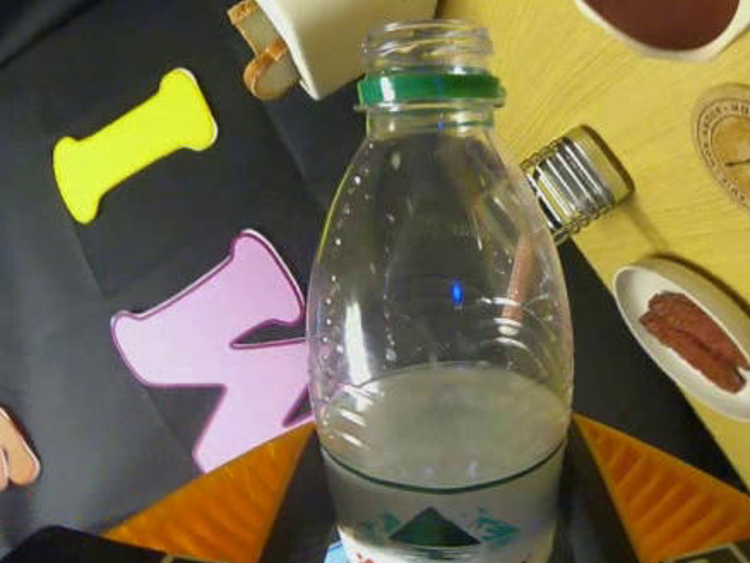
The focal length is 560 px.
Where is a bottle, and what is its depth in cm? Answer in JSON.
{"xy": [442, 337], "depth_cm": 10.3}
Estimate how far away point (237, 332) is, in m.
0.670
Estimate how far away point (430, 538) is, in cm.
9.8
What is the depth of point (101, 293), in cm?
69.1
